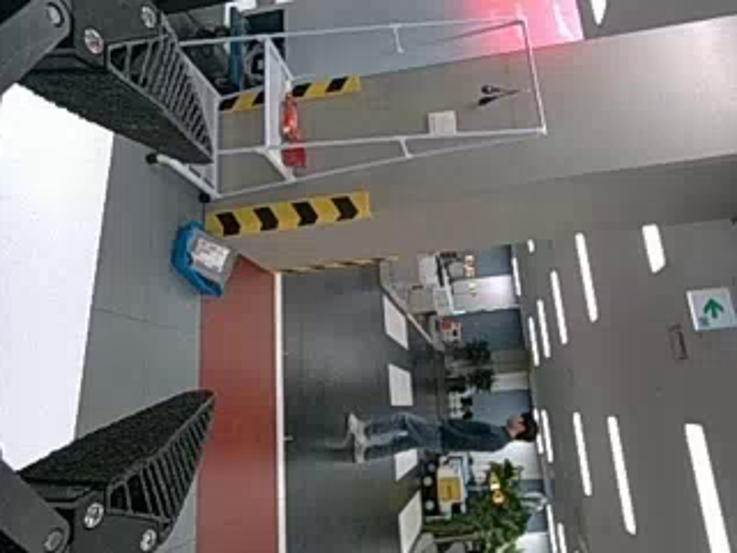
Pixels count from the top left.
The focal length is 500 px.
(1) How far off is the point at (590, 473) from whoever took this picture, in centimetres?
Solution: 712
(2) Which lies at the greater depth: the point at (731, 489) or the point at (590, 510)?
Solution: point at (590, 510)
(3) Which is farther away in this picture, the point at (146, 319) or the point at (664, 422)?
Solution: point at (664, 422)
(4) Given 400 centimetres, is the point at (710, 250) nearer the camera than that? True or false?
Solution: true
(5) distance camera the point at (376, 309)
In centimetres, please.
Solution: 635
